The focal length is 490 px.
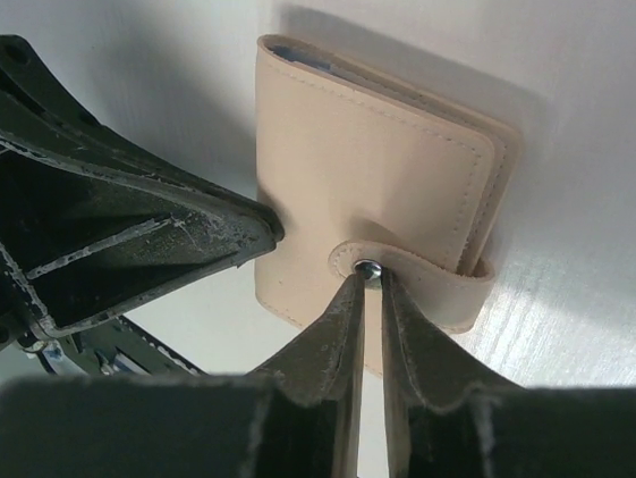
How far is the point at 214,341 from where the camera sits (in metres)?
0.28

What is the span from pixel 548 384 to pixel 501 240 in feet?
0.17

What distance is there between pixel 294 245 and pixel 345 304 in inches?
2.42

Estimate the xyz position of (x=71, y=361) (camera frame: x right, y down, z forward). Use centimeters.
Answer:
(-21.5, 10.8, 46.1)

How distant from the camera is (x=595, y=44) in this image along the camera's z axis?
9.2 centimetres

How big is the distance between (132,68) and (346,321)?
148 millimetres

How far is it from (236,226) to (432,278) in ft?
0.22

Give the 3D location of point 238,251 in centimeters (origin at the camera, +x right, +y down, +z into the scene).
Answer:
(-2.6, 0.4, 17.0)

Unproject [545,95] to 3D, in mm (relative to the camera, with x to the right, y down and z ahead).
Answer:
(51, -32, 103)

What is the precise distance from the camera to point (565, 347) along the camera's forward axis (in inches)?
5.26

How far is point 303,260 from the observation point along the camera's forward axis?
172mm

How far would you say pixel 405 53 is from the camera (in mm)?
120

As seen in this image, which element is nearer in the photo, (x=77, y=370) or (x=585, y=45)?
(x=585, y=45)

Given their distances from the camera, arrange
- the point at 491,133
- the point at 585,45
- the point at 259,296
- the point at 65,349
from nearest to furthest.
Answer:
1. the point at 585,45
2. the point at 491,133
3. the point at 259,296
4. the point at 65,349

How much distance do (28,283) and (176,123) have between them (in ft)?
0.25

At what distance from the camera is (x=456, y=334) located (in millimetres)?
148

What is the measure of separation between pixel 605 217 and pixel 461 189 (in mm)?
35

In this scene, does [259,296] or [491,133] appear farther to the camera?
[259,296]

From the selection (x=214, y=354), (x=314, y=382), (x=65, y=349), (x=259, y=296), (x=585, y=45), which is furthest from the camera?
(x=65, y=349)

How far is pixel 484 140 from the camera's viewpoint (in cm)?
10.8

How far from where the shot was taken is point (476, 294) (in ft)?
0.44

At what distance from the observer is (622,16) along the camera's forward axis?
0.284 feet

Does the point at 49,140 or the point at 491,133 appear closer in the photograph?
the point at 491,133
